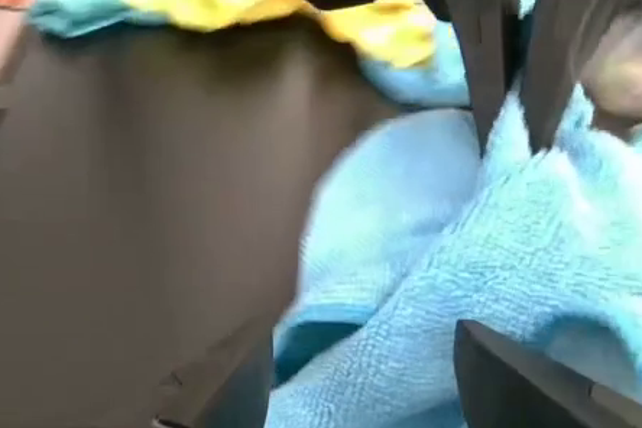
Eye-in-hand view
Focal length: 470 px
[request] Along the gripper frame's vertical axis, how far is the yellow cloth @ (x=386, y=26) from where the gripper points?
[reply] Up: 3.9 inches.
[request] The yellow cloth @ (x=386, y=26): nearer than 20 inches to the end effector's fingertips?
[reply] Yes.
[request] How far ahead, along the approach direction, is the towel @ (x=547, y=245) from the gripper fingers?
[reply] 0.8 inches.
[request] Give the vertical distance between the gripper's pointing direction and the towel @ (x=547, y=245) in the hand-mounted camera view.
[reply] Up: 0.6 inches.
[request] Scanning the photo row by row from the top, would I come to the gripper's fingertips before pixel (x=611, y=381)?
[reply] Yes.
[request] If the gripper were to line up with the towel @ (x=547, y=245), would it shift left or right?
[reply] Right.
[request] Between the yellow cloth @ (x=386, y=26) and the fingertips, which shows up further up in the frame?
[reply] The yellow cloth @ (x=386, y=26).
